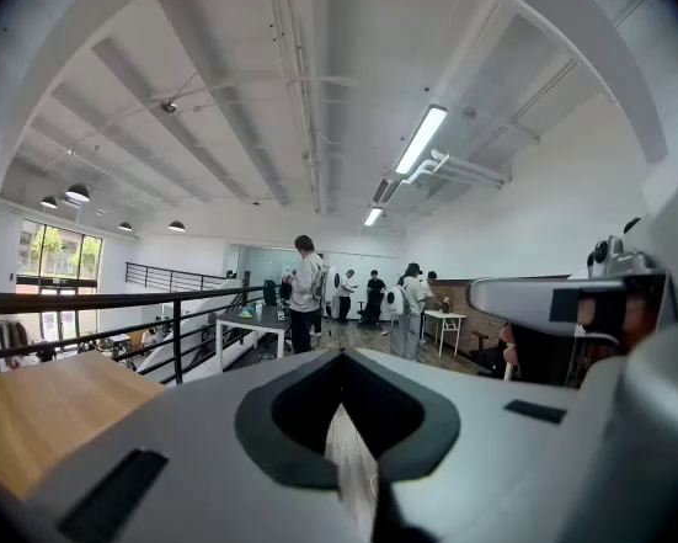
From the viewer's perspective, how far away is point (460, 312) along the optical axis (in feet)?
10.388

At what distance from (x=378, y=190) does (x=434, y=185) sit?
1.263 meters

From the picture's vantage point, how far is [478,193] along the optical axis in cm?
262.1

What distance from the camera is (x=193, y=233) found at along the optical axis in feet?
16.951

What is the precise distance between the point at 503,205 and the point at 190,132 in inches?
214.03

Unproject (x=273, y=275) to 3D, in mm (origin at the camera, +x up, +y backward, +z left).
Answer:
(-135, -5903, 2150)

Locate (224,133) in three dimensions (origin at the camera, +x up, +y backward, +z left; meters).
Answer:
(2.439, -2.483, 2.072)

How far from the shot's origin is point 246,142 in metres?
2.673

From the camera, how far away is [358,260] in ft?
19.124

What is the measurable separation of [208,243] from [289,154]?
159.10 inches

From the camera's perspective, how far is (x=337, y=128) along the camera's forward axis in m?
2.333

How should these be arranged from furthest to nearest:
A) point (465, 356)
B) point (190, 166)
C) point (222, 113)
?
point (190, 166) > point (465, 356) > point (222, 113)

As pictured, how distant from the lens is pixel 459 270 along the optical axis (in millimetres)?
3173

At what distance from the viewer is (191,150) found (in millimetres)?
2602

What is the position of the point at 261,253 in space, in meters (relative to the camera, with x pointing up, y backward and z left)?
(0.600, -5.878, 2.593)

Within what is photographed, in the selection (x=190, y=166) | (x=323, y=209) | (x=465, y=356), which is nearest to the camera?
(x=465, y=356)

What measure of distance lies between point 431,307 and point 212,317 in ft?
16.272

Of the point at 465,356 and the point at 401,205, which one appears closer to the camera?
the point at 465,356

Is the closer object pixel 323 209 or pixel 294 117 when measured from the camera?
pixel 294 117

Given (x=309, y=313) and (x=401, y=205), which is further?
(x=401, y=205)

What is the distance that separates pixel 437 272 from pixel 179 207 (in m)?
8.375

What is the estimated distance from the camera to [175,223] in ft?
13.240

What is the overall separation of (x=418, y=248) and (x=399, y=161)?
10.394 feet
